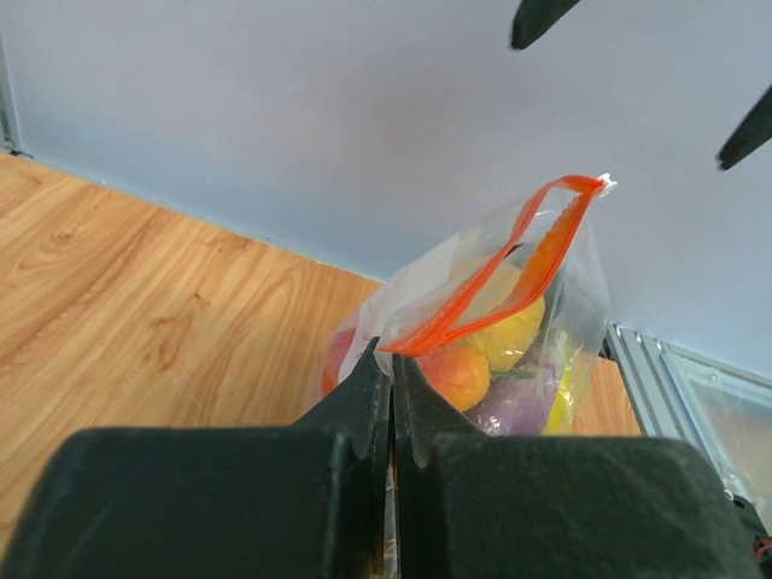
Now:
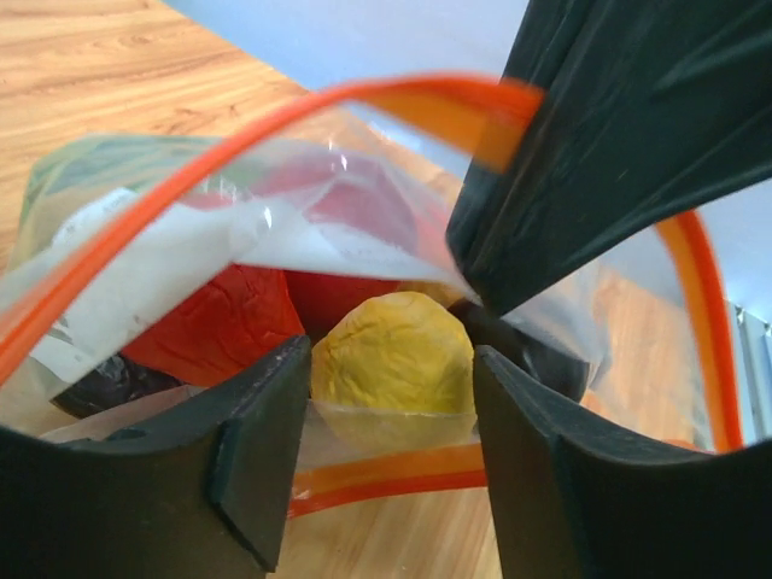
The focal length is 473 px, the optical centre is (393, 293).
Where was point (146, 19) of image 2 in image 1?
[50, 203]
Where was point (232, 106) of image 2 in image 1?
[196, 294]
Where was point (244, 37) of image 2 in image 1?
[144, 177]
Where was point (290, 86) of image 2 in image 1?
[229, 239]
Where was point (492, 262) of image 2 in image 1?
moved
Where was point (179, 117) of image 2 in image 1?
[159, 334]
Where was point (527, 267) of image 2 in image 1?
moved
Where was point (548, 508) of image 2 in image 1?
on the gripper
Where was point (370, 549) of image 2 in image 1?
out of view
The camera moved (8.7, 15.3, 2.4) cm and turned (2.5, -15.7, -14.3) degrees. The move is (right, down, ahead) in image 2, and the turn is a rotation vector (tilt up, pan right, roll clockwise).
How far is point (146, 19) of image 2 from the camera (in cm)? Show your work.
Match in image 1: (50, 203)
Lens distortion: small
Corrected for the turn = (50, 203) rotated by (-2.5, 15.7, 14.3) degrees = (244, 179)
Parallax in y = 179 - 19 = 160 px
Pixels from centre = 179 - 293 = -114 px
Depth = (focal length * move down - pixels from centre * move ahead) / parallax = (473 * 15.3 - (-114) * 2.4) / 160 = (7236.9 - (-273.6)) / 160 = 7510.5 / 160 = 46.9 cm
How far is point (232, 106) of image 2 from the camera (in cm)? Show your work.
Match in image 1: (196, 294)
Lens distortion: small
Corrected for the turn = (196, 294) rotated by (-2.5, 15.7, 14.3) degrees = (337, 284)
Parallax in y = 284 - 106 = 178 px
Pixels from centre = 284 - 293 = -9 px
Depth = (focal length * move down - pixels from centre * move ahead) / parallax = (473 * 15.3 - (-9) * 2.4) / 178 = (7236.9 - (-21.6)) / 178 = 7258.5 / 178 = 40.8 cm
